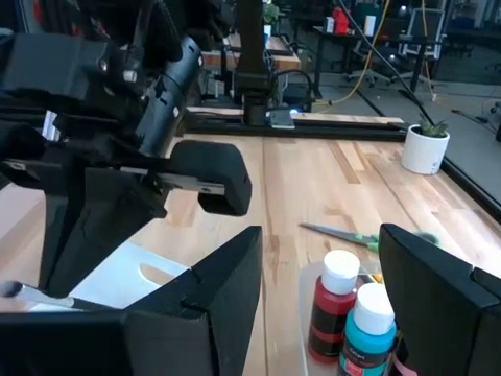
Left of the end effector or right of it, where's the red bottle at (335, 282)?
Answer:
Right
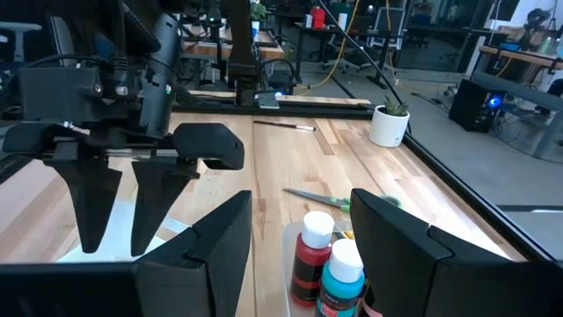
Left of the end effector or right of it, where's the red paint bottle at (313, 238)?
Answer:
Right
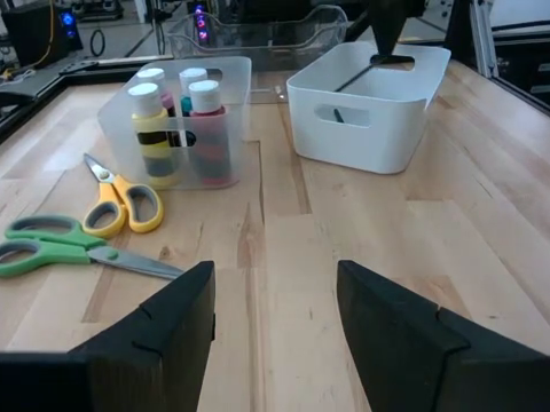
Left of the end effector or right of it, where's the green-handled scissors at (65, 246)?
Answer:
Left
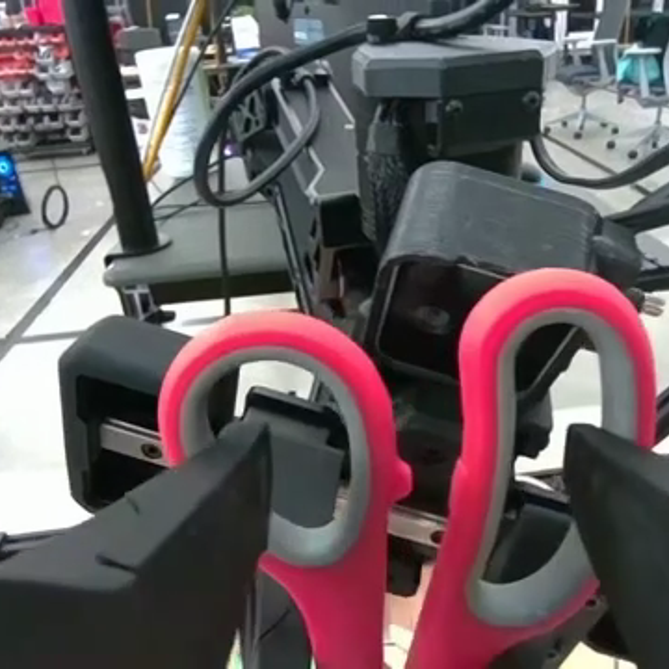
Left of the end effector or right of it, where's the scissors?
Answer:
Right
